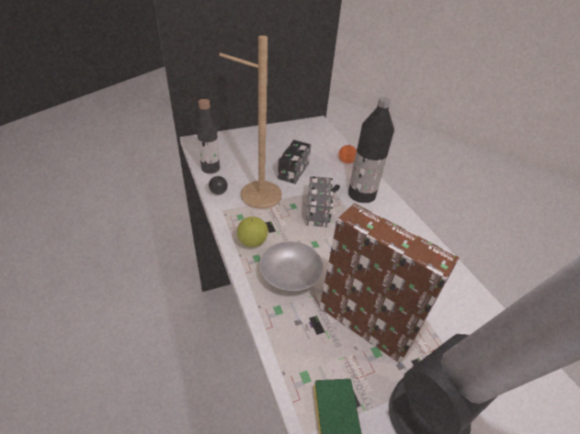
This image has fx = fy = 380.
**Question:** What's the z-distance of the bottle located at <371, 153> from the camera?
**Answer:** roughly 102.0 cm

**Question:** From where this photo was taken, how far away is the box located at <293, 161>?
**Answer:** roughly 114.3 cm

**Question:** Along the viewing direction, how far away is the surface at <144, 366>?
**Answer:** roughly 166.7 cm

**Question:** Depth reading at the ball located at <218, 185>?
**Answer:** roughly 108.8 cm

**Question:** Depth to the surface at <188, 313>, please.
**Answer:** roughly 187.5 cm

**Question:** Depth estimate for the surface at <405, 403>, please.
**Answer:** roughly 67.8 cm

